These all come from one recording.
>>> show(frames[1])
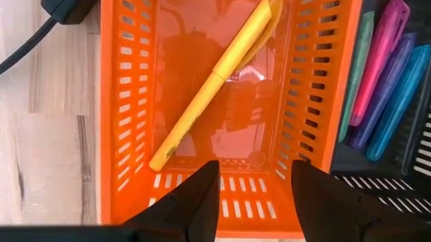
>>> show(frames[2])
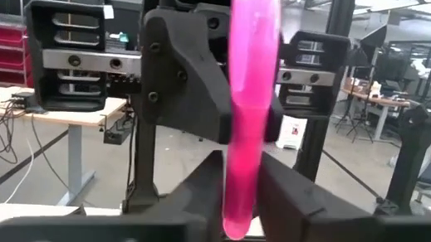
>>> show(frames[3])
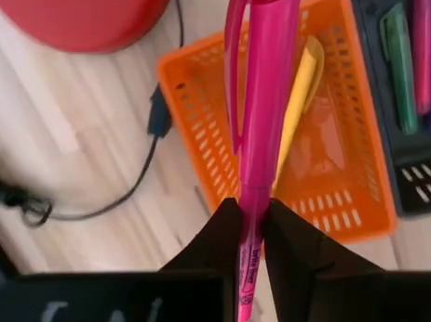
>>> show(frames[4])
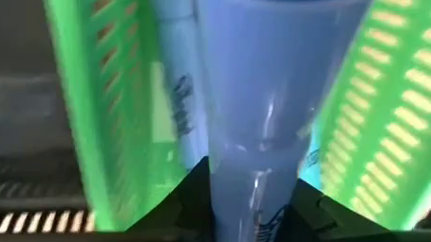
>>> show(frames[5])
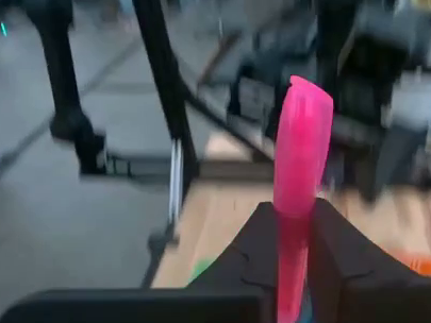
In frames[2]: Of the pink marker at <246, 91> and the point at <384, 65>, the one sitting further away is the point at <384, 65>.
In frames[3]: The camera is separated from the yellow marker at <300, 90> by 212 mm.
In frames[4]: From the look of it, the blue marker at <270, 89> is 47 mm from the camera.
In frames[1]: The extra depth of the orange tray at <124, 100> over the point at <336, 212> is 68 mm.
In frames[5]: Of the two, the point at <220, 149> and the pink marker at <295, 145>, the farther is the point at <220, 149>.
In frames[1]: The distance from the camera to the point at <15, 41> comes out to 167 mm.
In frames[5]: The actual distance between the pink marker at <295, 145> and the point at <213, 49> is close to 3685 mm.
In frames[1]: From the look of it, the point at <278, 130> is 185 mm from the camera.
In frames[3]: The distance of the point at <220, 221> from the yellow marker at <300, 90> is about 156 mm.
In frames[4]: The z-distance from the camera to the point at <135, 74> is 104 mm.
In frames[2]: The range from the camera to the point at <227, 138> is 93 mm.
